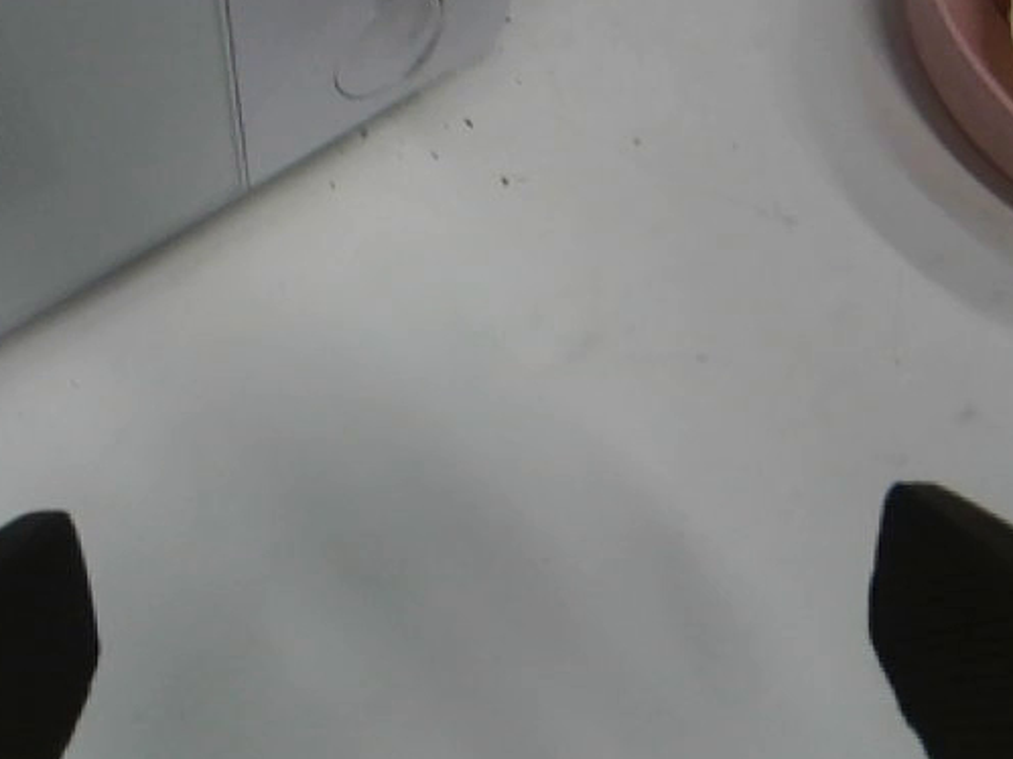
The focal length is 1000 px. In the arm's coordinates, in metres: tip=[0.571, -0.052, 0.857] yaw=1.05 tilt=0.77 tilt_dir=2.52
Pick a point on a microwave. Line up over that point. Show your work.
Microwave: pixel (63, 92)
Going straight down, the gripper lands at: (414, 712)
Offset right in the image ~ -0.081 m
Offset up in the image ~ 0.113 m
Image right, in the arm's axes = (cos(yaw), sin(yaw)) = (cos(1.05), sin(1.05)) = (0.498, 0.867)
Image up, in the arm's axes = (-sin(yaw), cos(yaw)) = (-0.867, 0.498)
Move = offset right * image right + offset up * image up = -0.081 * (0.498, 0.867) + 0.113 * (-0.867, 0.498) = (-0.138, -0.014) m
Goal = tip + move = (0.571, -0.052) + (-0.138, -0.014) = (0.433, -0.066) m
Length of the move = sqrt((-0.138)**2 + (-0.014)**2) = 0.139 m
Lined up to begin with (within 0.02 m)? 0.139 >= 0.02, so no
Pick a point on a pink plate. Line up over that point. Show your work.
Pink plate: pixel (991, 96)
Going straight down, the gripper lands at: (414, 712)
Offset right in the image ~ 0.167 m
Offset up in the image ~ 0.180 m
Image right, in the arm's axes = (cos(yaw), sin(yaw)) = (cos(1.05), sin(1.05)) = (0.498, 0.867)
Image up, in the arm's axes = (-sin(yaw), cos(yaw)) = (-0.867, 0.498)
Move = offset right * image right + offset up * image up = 0.167 * (0.498, 0.867) + 0.180 * (-0.867, 0.498) = (-0.073, 0.234) m
Goal = tip + move = (0.571, -0.052) + (-0.073, 0.234) = (0.498, 0.182) m
Length of the move = sqrt((-0.073)**2 + 0.234**2) = 0.245 m
Lined up to begin with (within 0.02 m)? 0.245 >= 0.02, so no
